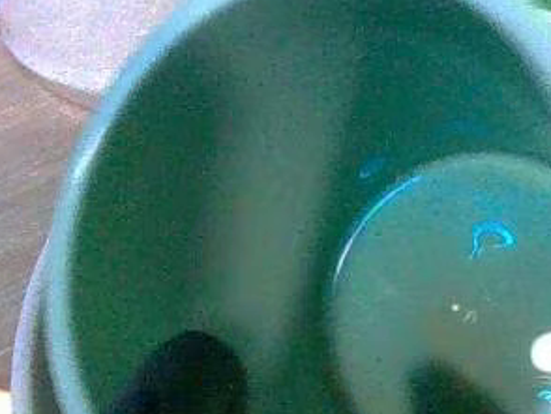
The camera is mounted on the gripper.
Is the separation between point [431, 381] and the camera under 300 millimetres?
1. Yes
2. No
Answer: 1
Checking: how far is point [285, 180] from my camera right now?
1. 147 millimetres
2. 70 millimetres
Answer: 1
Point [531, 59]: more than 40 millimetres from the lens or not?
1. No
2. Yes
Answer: 2
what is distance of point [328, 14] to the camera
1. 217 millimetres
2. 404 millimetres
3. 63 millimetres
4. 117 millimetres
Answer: 4
